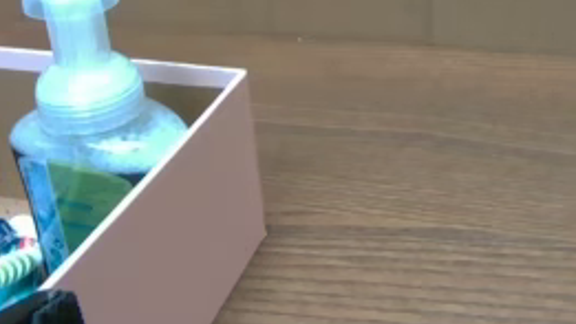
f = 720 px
Input: How far off is pixel (422, 184) from whoever took this picture? (Unit: m) A rough figure will do.
Output: Roughly 0.45 m
Input: Please tell me the depth of pixel (312, 135) as seen from the camera. (Unit: m) A rough figure will do.
Output: Roughly 0.51 m
Input: Give me the range from the camera to pixel (239, 36). (Unit: m) A rough figure will do.
Output: Roughly 0.67 m
Input: Depth reading at pixel (462, 166)? (Unit: m) A rough figure will do.
Output: Roughly 0.46 m
Input: Distance of pixel (259, 25) from camera < 2 m? Write 1 for yes and 0 for no.
Output: 1
